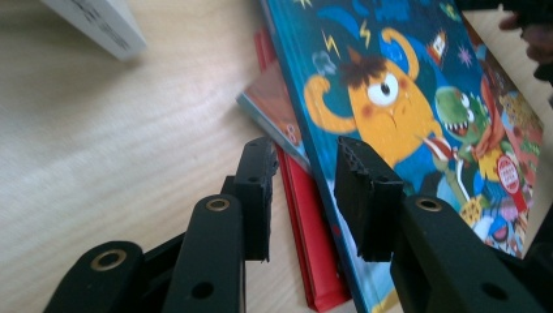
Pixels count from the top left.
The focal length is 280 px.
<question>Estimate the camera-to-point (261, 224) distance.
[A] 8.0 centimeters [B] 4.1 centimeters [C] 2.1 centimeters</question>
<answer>A</answer>
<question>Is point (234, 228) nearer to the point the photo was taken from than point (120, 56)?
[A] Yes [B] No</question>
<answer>A</answer>
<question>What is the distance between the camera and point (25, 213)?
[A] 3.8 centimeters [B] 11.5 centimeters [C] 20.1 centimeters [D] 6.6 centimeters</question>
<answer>B</answer>
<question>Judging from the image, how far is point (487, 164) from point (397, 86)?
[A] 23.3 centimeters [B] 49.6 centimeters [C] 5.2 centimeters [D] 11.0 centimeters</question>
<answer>D</answer>
